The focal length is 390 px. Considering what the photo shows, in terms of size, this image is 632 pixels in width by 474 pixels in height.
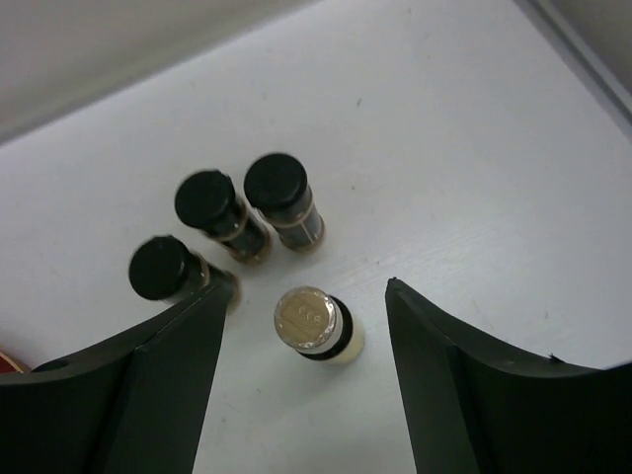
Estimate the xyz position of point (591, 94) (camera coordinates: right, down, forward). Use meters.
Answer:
(0.246, -0.132, 0.345)

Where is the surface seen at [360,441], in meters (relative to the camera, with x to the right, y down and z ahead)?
(0.032, 0.150, 0.287)

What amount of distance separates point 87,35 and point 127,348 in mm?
421

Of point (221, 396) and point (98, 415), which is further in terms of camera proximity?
point (221, 396)

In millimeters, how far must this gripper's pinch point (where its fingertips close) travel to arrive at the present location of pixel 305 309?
23

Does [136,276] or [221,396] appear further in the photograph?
[221,396]

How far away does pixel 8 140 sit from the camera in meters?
0.425

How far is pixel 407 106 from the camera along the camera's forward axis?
366 mm

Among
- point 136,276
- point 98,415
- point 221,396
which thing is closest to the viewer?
point 98,415

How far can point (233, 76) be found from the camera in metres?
0.406

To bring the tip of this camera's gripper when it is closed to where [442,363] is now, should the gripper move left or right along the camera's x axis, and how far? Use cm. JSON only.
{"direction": "right", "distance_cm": 3.2}

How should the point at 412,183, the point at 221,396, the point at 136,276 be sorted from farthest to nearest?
the point at 412,183 → the point at 221,396 → the point at 136,276

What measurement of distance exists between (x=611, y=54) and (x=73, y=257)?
0.540 meters

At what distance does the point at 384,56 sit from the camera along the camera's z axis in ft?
1.269

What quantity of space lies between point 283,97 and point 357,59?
0.275ft

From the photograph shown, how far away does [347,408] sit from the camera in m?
0.295

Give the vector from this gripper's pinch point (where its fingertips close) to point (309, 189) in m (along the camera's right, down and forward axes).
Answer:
(0.000, -0.053, 0.107)

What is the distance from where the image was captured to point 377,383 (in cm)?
29.7

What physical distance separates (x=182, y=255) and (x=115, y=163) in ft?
0.714

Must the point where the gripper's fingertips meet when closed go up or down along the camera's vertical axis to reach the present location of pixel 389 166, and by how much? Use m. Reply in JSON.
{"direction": "up", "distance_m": 0.086}

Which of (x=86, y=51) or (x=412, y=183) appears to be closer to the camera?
(x=412, y=183)

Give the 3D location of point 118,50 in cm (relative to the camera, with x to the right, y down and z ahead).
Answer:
(-21.4, -20.3, 41.2)

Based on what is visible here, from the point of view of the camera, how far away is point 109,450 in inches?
2.69

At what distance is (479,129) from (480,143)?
14 millimetres

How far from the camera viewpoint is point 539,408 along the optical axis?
48 millimetres

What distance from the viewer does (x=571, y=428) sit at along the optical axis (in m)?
0.046
